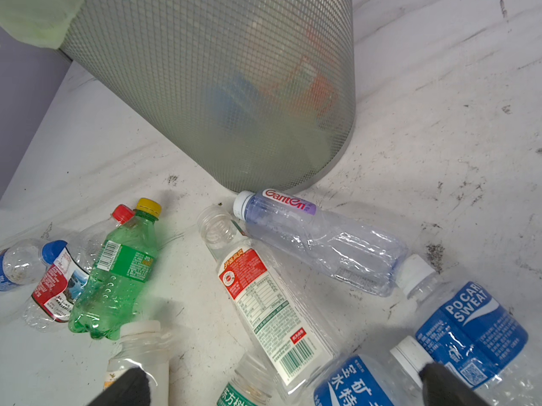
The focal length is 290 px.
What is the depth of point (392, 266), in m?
0.24
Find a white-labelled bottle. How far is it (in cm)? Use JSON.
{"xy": [287, 327], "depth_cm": 23.2}
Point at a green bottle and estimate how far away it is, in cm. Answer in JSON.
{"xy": [102, 311], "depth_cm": 32.1}
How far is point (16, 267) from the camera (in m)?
0.39
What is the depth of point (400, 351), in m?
0.22
